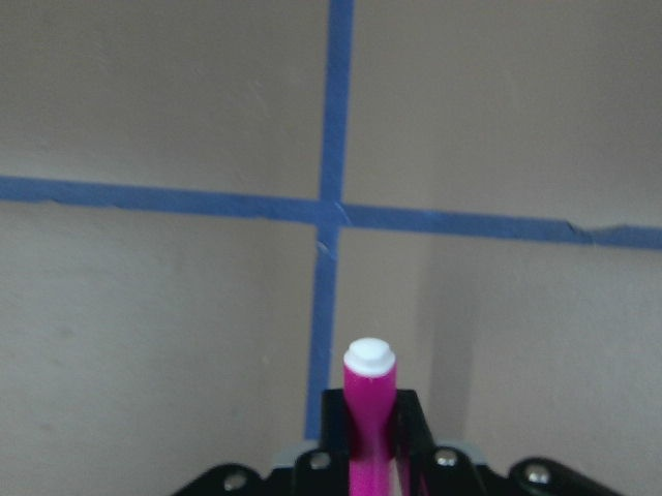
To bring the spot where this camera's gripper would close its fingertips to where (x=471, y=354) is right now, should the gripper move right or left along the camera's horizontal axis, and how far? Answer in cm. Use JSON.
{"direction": "right", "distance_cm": 4.9}

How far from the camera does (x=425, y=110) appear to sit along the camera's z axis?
195mm

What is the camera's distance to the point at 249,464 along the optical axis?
21.8 centimetres

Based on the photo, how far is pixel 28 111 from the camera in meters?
0.19

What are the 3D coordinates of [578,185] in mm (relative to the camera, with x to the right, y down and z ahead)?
(102, -25, 202)

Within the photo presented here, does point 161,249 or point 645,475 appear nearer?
point 161,249

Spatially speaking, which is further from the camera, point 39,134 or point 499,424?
point 499,424

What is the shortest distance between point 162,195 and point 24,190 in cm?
5.6

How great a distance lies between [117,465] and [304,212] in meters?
0.14

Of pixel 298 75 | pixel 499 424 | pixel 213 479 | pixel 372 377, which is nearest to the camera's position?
pixel 213 479

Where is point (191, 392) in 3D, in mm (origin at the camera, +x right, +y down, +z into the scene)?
(-64, 65, 212)

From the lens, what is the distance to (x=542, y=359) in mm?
214

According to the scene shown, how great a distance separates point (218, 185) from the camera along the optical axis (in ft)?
0.65

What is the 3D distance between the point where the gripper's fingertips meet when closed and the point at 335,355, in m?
0.05

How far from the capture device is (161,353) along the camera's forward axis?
0.21m

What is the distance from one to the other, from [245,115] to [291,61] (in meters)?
0.03

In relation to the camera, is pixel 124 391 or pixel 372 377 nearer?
pixel 372 377

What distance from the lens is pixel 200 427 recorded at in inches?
8.44

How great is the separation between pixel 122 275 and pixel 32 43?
0.320 feet

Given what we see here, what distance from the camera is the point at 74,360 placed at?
0.21 meters

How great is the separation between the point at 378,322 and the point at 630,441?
0.436ft

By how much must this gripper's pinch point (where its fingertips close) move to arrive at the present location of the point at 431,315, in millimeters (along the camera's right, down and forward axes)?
(31, -29, 50)

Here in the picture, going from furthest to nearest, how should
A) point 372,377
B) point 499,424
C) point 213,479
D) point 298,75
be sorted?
point 499,424
point 298,75
point 372,377
point 213,479

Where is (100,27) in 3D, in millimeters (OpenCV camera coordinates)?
(-92, -85, 186)

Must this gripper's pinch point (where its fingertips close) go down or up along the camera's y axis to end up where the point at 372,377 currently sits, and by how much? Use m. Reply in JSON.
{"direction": "up", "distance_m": 0.022}

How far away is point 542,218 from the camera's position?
0.669 ft

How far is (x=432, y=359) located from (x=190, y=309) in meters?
0.11
